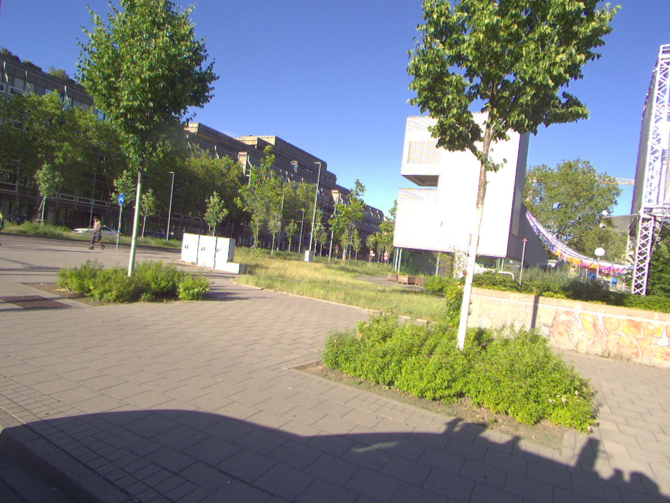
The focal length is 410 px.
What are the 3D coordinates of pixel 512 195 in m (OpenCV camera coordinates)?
(13.45, -4.05, 30.82)

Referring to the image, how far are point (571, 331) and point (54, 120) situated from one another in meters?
60.0

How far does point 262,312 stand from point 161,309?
5.94ft

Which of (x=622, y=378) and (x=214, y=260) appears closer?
(x=622, y=378)

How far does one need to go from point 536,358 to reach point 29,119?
63181 millimetres

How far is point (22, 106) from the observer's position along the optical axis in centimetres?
4955

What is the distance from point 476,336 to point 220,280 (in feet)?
32.4

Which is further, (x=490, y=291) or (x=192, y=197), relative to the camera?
(x=192, y=197)

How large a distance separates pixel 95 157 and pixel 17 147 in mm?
9661

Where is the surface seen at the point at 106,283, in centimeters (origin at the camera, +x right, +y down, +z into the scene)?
(-429, 59, 797)

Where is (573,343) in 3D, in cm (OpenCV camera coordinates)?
(460, 169, 770)

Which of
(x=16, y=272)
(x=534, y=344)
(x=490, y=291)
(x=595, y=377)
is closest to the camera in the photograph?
(x=534, y=344)

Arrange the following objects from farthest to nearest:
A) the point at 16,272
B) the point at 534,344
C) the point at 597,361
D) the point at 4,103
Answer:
1. the point at 4,103
2. the point at 16,272
3. the point at 597,361
4. the point at 534,344

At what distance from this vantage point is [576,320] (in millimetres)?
7702

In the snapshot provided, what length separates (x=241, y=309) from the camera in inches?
329

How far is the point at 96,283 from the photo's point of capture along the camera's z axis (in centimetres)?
790

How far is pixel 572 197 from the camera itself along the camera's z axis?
6908 cm

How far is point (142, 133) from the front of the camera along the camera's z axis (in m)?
9.14

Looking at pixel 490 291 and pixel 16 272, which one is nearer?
pixel 490 291

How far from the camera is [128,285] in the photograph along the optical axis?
314 inches

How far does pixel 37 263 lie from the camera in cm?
1323

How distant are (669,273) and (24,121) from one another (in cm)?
6278

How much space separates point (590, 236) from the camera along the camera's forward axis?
6272 cm
